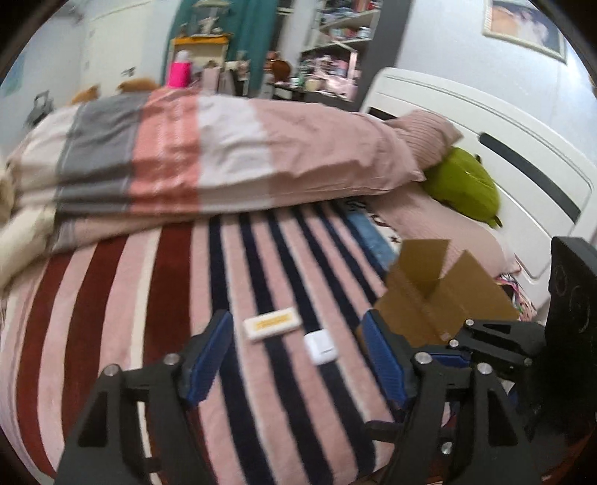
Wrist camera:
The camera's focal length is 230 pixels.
If I'm looking through this camera, how far away is point (218,213)?
Answer:
Around 51.5cm.
depth of point (387,197) relative to point (301,136), how much more
Answer:
Point (387,197) is 12.8cm farther back.
What depth does the camera see point (405,87) at?
Answer:
It's roughly 93.7cm from the lens.
Say how much deeper point (337,180) sits than point (450,363).
Answer:
The gap is 43.6cm.
